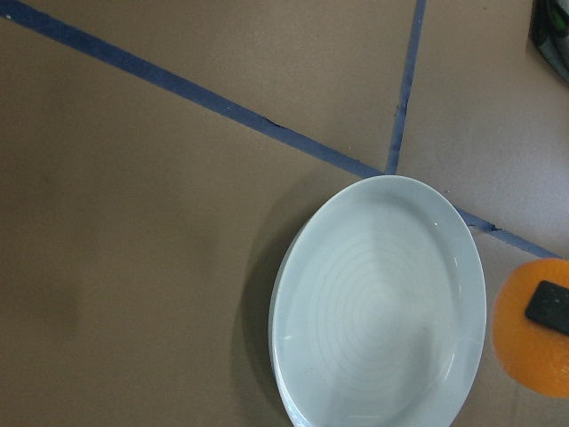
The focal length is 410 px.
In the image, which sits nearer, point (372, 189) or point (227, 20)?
point (227, 20)

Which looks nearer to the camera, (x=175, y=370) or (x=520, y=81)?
(x=175, y=370)

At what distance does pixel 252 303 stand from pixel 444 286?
0.162 metres

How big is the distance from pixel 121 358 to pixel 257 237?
0.307 feet

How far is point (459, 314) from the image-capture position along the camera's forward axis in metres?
0.322

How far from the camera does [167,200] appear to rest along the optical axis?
0.704 ft

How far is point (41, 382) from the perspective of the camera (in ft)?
0.601

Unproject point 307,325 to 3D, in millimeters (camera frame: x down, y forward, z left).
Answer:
(67, 252, -14)

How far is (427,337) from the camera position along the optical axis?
1.007ft

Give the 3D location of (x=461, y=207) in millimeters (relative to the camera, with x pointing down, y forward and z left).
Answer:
(-7, 339, -145)

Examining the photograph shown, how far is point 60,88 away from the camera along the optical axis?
19.0 cm

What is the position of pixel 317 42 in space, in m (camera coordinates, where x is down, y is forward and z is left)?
(-0.113, 0.268, -0.021)

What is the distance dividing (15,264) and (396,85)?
26.2 centimetres

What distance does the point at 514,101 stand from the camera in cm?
38.2

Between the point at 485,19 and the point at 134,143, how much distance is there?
0.326m

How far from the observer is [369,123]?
0.947 ft

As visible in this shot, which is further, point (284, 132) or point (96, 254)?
point (284, 132)

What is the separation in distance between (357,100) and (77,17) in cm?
17.3

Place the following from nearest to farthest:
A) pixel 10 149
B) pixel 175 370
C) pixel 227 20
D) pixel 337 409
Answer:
1. pixel 10 149
2. pixel 175 370
3. pixel 227 20
4. pixel 337 409

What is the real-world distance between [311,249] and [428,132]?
14.4 cm

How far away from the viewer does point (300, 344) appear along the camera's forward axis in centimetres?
24.9

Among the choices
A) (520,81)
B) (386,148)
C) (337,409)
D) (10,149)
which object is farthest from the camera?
(520,81)

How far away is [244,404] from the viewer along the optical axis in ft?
0.766
